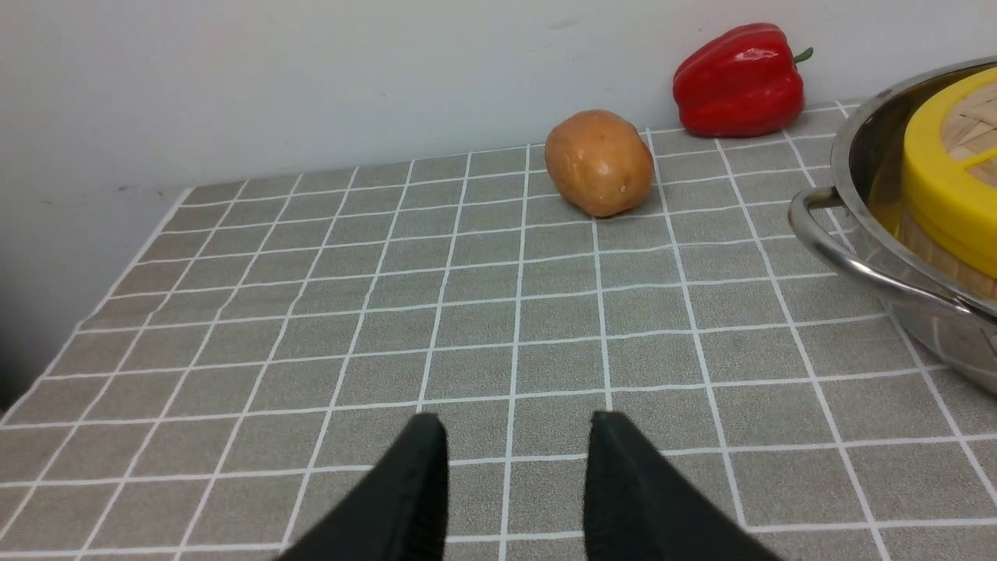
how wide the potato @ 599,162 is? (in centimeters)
~6.3 centimeters
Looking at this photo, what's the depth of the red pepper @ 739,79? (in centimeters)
~50.0 centimeters
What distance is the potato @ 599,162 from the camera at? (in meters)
~0.438 meters
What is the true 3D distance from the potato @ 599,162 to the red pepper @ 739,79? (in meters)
~0.143 meters
